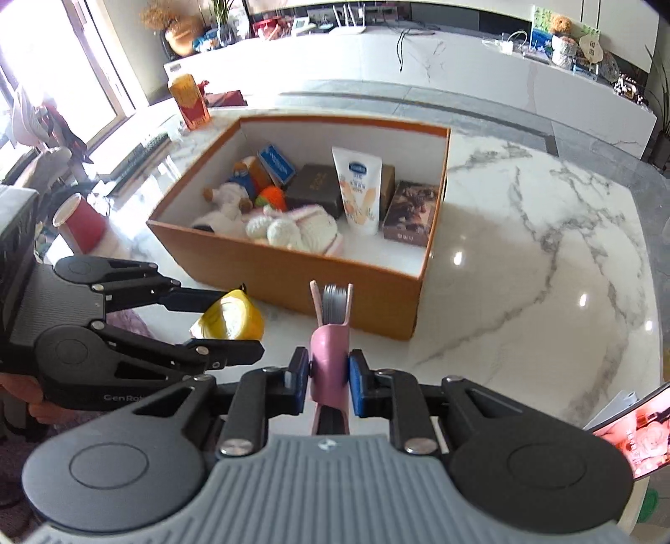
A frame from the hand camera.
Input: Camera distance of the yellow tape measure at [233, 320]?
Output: Depth: 0.203 meters.
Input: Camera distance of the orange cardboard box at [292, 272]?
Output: Depth: 0.271 meters.
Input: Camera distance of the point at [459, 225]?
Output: Depth: 0.382 meters.
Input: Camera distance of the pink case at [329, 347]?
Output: Depth: 0.127 meters.
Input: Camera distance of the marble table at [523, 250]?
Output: Depth: 0.346 meters.
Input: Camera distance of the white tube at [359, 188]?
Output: Depth: 0.336 meters.
